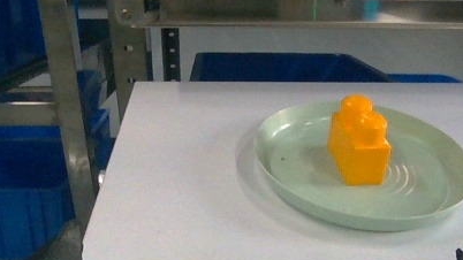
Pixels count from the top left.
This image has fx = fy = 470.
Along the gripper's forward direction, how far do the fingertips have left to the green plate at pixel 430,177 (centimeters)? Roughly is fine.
25 centimeters
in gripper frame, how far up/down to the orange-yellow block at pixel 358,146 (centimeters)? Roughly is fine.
down by 11 centimeters
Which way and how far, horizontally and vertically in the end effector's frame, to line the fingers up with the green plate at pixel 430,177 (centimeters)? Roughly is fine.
right by 16 centimeters / down by 15 centimeters
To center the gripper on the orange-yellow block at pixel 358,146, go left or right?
right
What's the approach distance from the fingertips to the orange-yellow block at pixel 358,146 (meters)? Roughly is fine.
0.24 meters
